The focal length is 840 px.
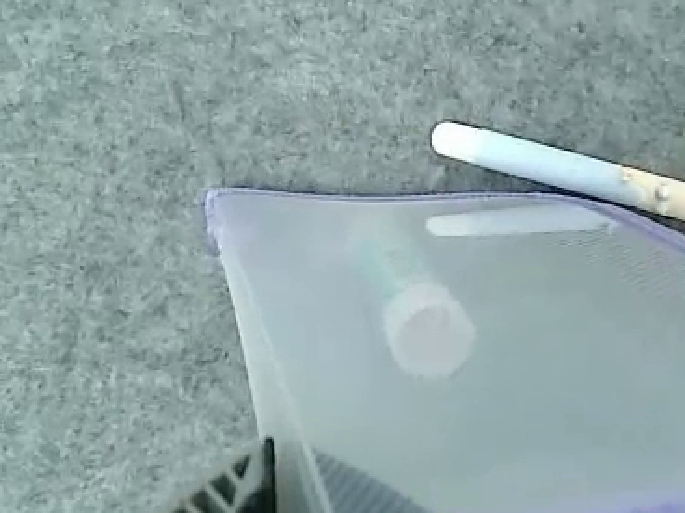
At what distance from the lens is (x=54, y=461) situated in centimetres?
25.3

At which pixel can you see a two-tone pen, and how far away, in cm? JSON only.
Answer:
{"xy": [628, 190], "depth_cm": 28.2}

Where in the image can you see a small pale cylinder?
(417, 318)

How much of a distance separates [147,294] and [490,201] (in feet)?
0.379

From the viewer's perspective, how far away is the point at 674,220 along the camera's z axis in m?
0.283

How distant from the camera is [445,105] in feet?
0.949

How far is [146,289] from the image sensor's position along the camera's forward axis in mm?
267

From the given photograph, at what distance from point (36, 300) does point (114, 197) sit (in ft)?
0.133

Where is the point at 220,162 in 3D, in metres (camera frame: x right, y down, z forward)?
(-0.040, -0.030, 0.278)

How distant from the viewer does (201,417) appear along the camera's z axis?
26.0cm

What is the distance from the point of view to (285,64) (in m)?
0.287

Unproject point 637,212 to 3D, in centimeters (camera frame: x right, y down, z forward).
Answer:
(9.9, -1.5, 28.5)

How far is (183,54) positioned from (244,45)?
2.0cm

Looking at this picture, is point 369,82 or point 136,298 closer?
point 136,298

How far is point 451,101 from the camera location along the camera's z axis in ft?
0.950

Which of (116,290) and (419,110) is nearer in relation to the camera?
(116,290)

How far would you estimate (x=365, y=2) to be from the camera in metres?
0.295

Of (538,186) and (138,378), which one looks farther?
(538,186)
